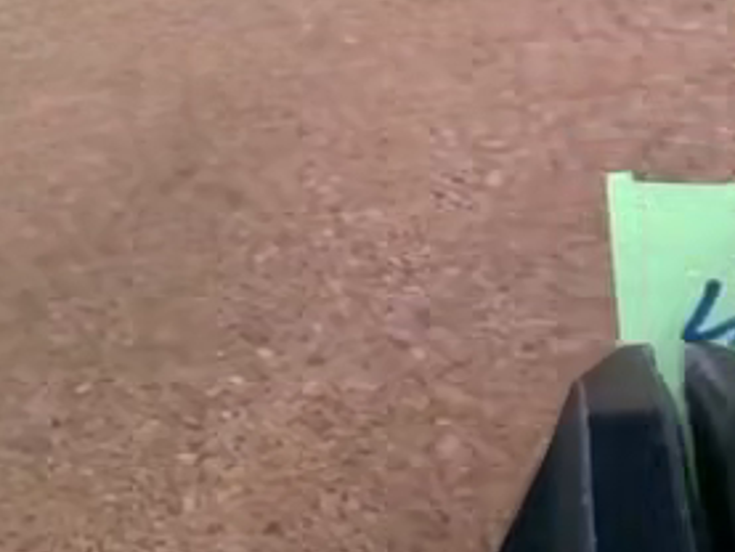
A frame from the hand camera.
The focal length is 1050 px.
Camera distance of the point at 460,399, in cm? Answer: It's about 12.3 cm away.
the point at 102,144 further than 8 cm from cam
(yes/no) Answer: Yes.
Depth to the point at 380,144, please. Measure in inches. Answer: Maybe 6.6 in.
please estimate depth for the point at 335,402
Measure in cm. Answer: About 12.9 cm from the camera.
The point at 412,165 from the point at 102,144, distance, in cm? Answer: Best guess: 5.9 cm.
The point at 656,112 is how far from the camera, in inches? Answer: 6.1 in.
